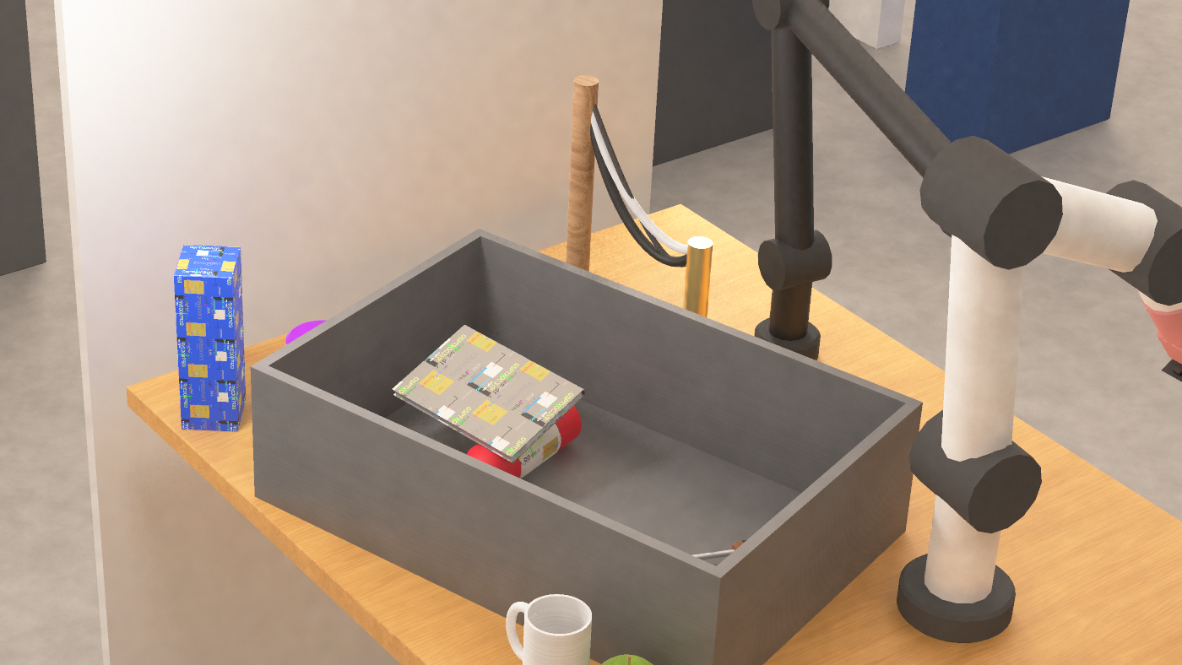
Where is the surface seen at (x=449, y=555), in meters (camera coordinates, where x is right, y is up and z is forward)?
(-0.148, -0.233, 2.578)

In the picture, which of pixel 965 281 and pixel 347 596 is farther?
pixel 347 596

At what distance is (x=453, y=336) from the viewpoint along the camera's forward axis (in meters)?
2.836

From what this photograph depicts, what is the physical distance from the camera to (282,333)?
3132 millimetres

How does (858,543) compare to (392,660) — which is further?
(392,660)

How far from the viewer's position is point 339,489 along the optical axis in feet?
8.659

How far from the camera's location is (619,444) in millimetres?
2848

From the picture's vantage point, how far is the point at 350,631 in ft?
11.331

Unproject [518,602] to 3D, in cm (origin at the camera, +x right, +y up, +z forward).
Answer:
(-7.2, -26.8, 244.9)

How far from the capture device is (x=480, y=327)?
2976 millimetres

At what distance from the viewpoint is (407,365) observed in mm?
2875

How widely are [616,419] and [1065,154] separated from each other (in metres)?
2.424

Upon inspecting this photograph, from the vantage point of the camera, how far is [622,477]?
9.156ft

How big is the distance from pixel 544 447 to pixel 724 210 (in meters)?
2.090

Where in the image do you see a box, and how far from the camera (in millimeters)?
(210, 337), 2775 millimeters

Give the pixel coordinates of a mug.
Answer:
(552, 630)

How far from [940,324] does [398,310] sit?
185.5 cm

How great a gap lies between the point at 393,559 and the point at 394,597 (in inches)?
2.35

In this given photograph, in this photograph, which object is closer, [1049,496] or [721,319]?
[1049,496]
